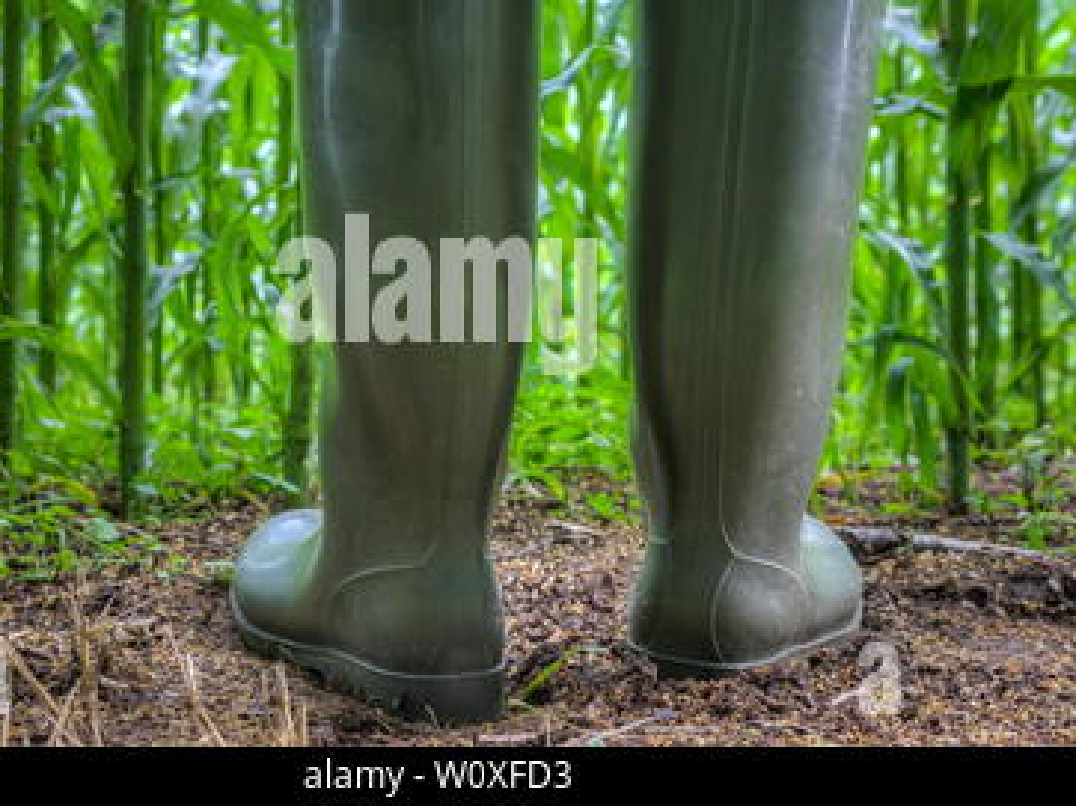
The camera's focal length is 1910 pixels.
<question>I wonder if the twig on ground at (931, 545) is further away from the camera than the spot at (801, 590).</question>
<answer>Yes</answer>
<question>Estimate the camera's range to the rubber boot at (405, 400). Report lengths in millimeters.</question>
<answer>923 mm</answer>
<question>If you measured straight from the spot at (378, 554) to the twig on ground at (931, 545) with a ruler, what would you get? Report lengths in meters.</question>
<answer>0.444 m</answer>
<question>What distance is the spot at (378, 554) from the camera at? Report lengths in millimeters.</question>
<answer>934 mm</answer>
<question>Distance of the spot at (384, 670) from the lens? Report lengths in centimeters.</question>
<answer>91.9 cm</answer>
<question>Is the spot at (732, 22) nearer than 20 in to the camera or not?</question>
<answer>No</answer>
